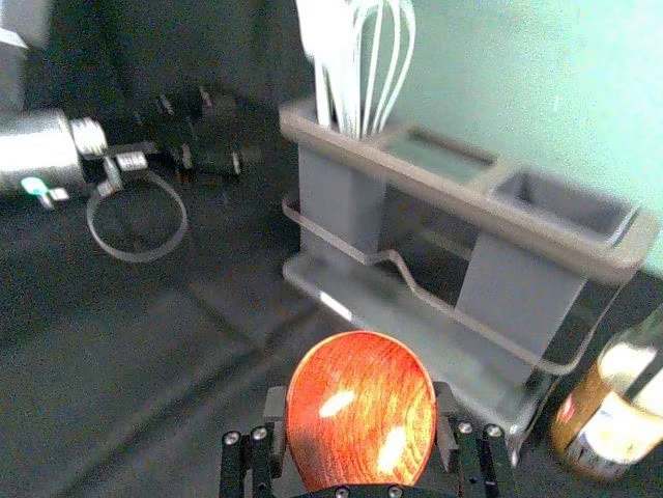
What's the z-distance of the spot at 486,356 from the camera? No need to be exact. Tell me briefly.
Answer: 11 inches.
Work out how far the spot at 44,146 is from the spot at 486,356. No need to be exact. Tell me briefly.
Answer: ~14 inches
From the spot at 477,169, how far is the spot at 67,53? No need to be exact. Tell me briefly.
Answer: Estimated: 27 inches.
